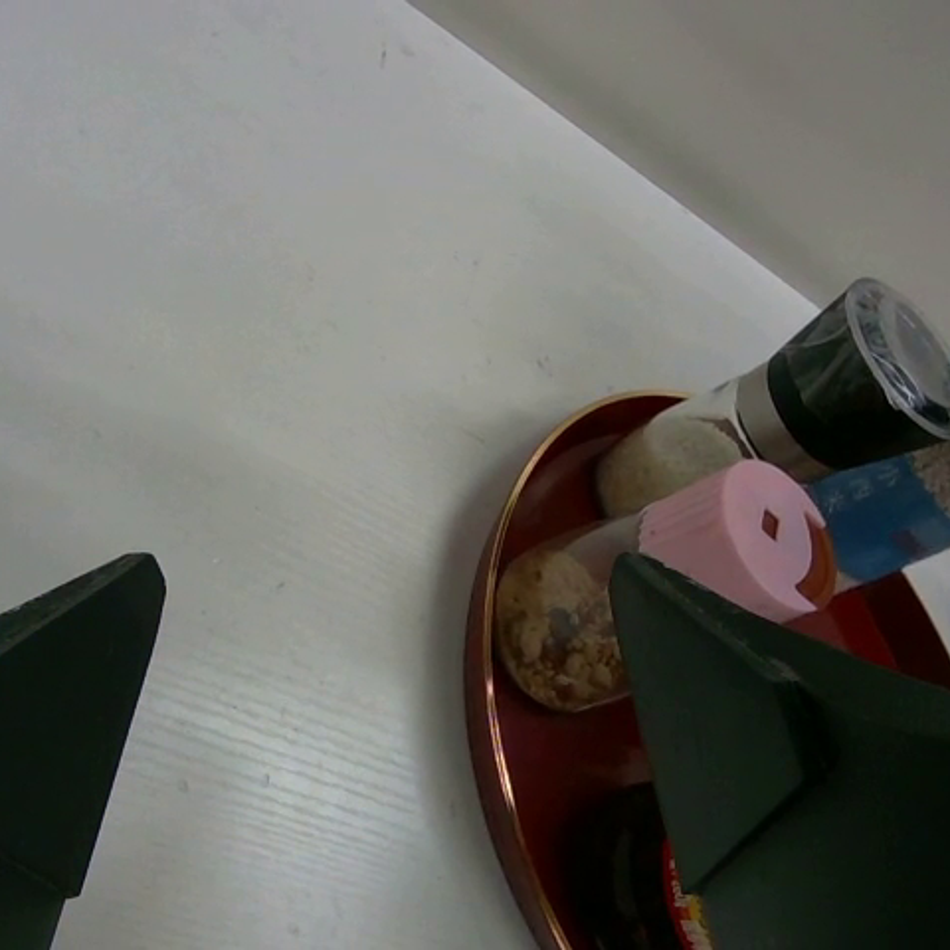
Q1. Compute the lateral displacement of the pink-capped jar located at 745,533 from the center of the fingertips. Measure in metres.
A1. Something like 0.097 metres to the right.

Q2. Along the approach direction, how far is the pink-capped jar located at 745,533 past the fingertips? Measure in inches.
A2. 1.6 inches ahead.

